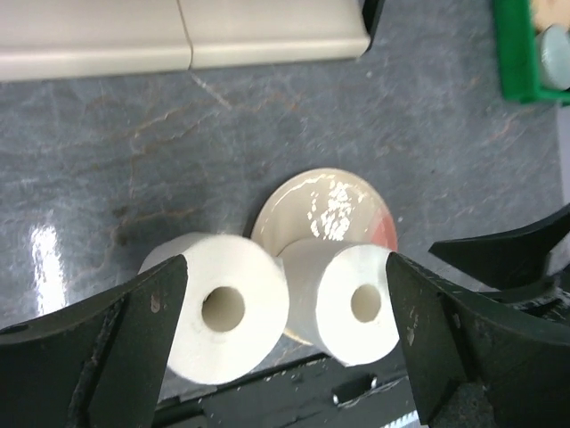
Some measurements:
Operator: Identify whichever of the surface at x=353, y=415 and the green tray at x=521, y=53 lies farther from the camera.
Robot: the green tray at x=521, y=53
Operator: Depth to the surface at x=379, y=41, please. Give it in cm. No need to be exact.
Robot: The camera is 49cm from the surface at x=379, y=41.
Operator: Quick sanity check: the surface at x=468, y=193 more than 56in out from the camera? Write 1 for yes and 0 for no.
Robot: 0
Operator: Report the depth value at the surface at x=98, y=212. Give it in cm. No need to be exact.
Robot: I'd say 32cm.
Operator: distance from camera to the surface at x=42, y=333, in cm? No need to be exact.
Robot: 7cm or so.
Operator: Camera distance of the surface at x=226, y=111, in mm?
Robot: That's 377mm.
